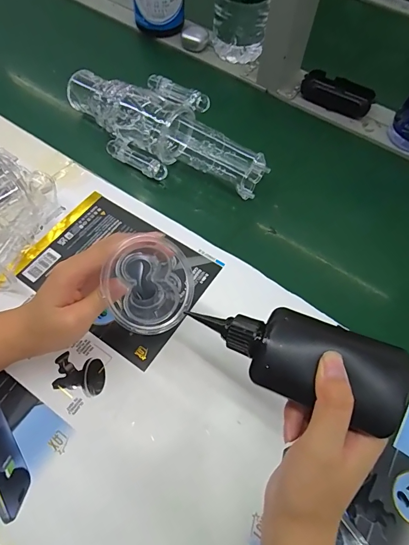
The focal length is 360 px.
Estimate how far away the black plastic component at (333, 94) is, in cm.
57.2
